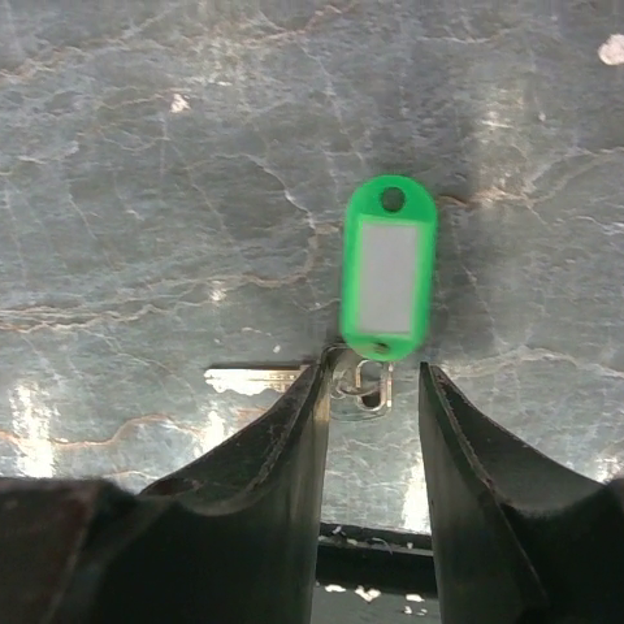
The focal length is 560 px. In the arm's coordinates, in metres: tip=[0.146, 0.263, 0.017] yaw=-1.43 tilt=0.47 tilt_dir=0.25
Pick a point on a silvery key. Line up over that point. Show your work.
Silvery key: at (251, 380)
Where the gripper would land: (375, 364)
Error right in the image: about -0.035 m
Error up in the image: about -0.006 m
Image right, in the arm's axes = (cos(yaw), sin(yaw)) = (cos(-1.43), sin(-1.43)) = (0.140, -0.990)
Image up, in the arm's axes = (-sin(yaw), cos(yaw)) = (0.990, 0.140)
Move = error right * image right + error up * image up = -0.035 * (0.140, -0.990) + (-0.006) * (0.990, 0.140) = (-0.011, 0.034) m
New position = tip + move = (0.146, 0.263) + (-0.011, 0.034) = (0.135, 0.297) m
Distance to move = sqrt((-0.011)^2 + 0.034^2) = 0.036 m
Lined up before moving (within 0.02 m)? 0.036 >= 0.02, so no
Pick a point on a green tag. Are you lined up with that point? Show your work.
Green tag: at (390, 268)
Where the gripper would land: (375, 364)
Error right in the image: about 0.005 m
Error up in the image: about 0.036 m
Image right, in the arm's axes = (cos(yaw), sin(yaw)) = (cos(-1.43), sin(-1.43)) = (0.140, -0.990)
Image up, in the arm's axes = (-sin(yaw), cos(yaw)) = (0.990, 0.140)
Move = error right * image right + error up * image up = 0.005 * (0.140, -0.990) + 0.036 * (0.990, 0.140) = (0.036, 0.000) m
New position = tip + move = (0.146, 0.263) + (0.036, 0.000) = (0.182, 0.263) m
Distance to move = sqrt(0.036^2 + 0.000^2) = 0.036 m
Lined up (within 0.02 m)? 0.036 >= 0.02, so no
